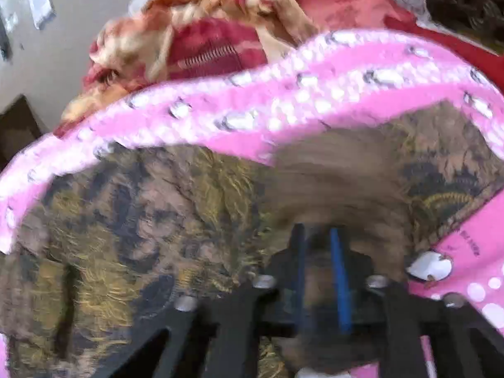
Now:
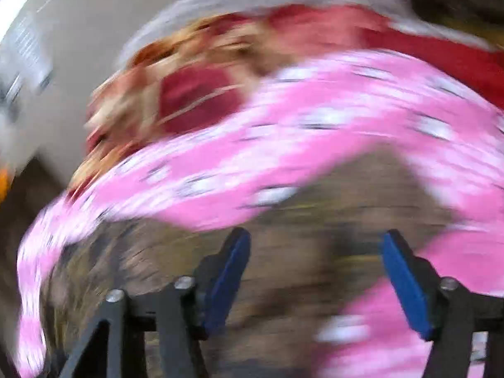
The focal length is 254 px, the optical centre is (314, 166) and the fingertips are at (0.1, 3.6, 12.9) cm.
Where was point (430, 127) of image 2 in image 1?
[473, 102]
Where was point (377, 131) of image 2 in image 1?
[434, 94]
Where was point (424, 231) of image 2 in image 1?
[491, 179]
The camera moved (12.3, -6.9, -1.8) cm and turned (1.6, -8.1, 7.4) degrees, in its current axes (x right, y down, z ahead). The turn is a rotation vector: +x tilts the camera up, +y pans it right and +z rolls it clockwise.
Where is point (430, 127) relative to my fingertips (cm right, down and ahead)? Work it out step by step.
Same point in image 1: (473, 102)
Lens distortion: too large to triangulate
Estimated depth ≈ 28.4 cm
Right of the camera ≈ 14.2 cm
Down from the camera ≈ -4.8 cm
Offset = (right, down, depth) − fingertips = (14.2, -4.8, 28.4) − (0.1, 3.6, 12.9) = (14.1, -8.4, 15.5) cm
If I closed now, would that point be between the fingertips? no
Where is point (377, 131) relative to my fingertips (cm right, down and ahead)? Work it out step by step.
Same point in image 1: (434, 94)
Lens distortion: too large to triangulate
Estimated depth ≈ 28.2 cm
Right of the camera ≈ 7.2 cm
Down from the camera ≈ -4.0 cm
Offset = (right, down, depth) − fingertips = (7.2, -4.0, 28.2) − (0.1, 3.6, 12.9) = (7.1, -7.6, 15.3) cm
If I closed now, would that point be between the fingertips? no
